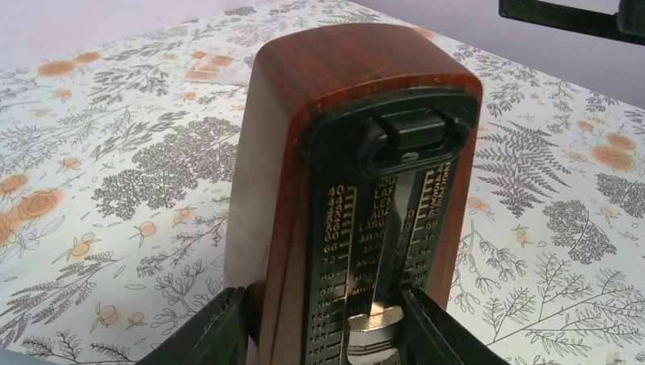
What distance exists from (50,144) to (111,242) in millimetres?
150

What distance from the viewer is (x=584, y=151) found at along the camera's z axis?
0.38 m

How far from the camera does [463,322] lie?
23.5cm

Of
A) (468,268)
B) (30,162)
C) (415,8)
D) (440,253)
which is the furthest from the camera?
(415,8)

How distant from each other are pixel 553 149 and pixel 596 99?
0.540 ft

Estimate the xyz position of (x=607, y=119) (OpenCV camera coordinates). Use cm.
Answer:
(35.3, -7.7, 43.0)

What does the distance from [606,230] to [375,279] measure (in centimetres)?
32.5

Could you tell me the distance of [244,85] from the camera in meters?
0.43

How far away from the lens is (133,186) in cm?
29.9

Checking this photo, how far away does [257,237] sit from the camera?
0.08 meters

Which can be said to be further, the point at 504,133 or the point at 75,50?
the point at 75,50

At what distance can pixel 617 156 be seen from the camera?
1.243ft

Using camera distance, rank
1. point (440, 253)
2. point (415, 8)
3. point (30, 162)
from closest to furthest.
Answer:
1. point (440, 253)
2. point (30, 162)
3. point (415, 8)

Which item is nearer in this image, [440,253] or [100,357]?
[440,253]

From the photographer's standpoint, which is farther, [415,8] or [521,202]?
[415,8]

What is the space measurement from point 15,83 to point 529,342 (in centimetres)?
56.8

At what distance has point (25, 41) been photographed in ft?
1.36

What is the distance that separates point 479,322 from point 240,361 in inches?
7.97

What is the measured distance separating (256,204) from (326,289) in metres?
0.02

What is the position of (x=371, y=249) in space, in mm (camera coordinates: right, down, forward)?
(10, 14, 73)

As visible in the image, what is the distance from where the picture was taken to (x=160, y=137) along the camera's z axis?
1.141ft

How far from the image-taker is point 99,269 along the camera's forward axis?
242 millimetres

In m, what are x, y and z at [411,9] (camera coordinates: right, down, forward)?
(0.167, -0.324, 0.647)
